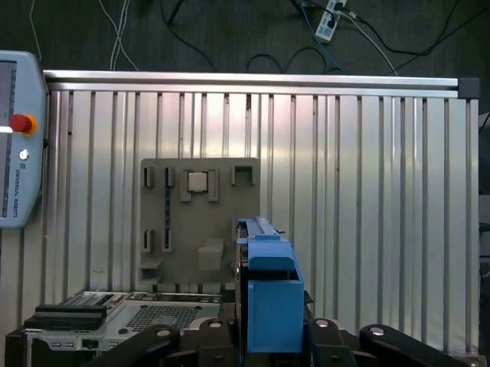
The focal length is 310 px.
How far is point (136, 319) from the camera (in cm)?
41.5
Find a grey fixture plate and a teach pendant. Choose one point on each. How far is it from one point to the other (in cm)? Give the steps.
Grey fixture plate: pixel (200, 222), depth ≈ 53.1 cm
Teach pendant: pixel (11, 146), depth ≈ 50.0 cm
Gap in the image plane ≈ 33.6 cm
Depth gap = 53.1 − 50.0 = 3.1 cm
Total distance = √(gap in the image plane² + depth gap²) = √(33.6² + 3.1²) = 33.7 cm
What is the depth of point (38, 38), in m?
1.410
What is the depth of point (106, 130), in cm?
54.2
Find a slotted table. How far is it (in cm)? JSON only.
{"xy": [367, 192], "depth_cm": 54.3}
